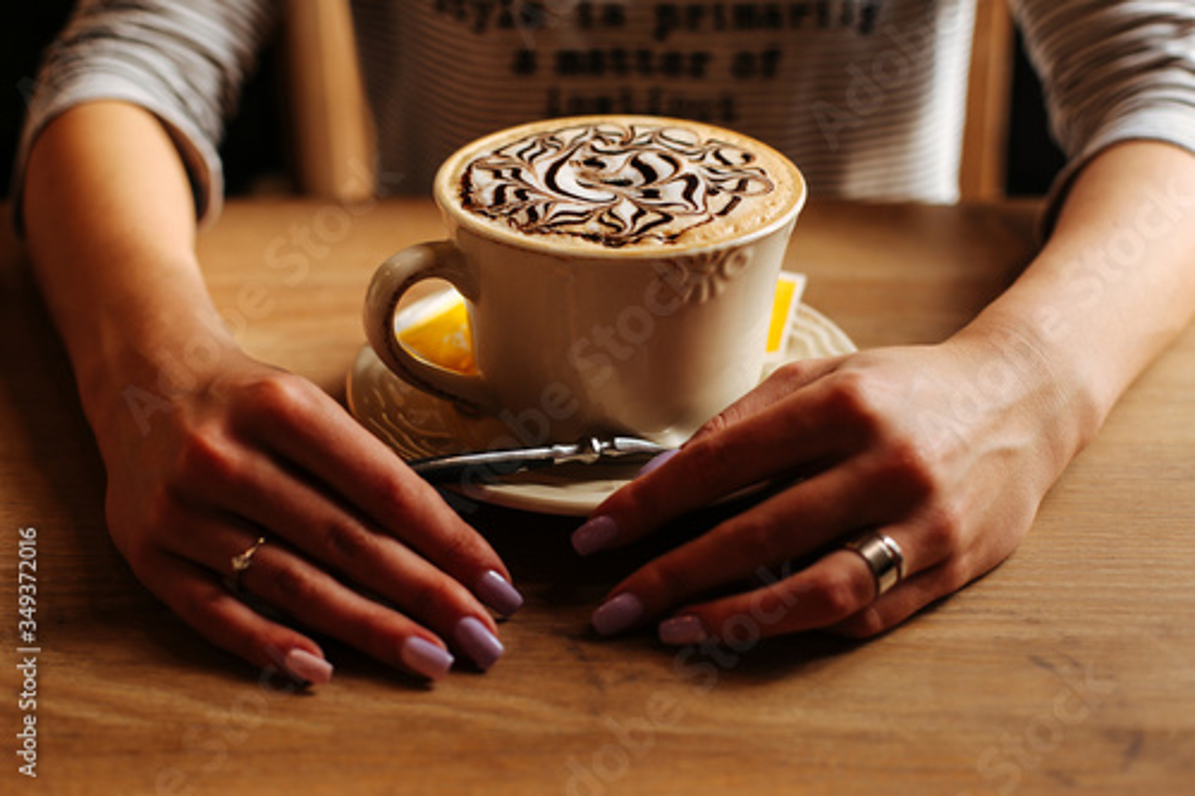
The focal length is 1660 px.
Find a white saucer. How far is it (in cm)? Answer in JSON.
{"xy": [464, 429], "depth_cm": 53.1}
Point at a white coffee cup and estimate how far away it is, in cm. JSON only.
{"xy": [601, 273], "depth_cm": 48.0}
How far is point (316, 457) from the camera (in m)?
0.471
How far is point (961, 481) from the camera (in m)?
0.478
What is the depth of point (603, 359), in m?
0.500
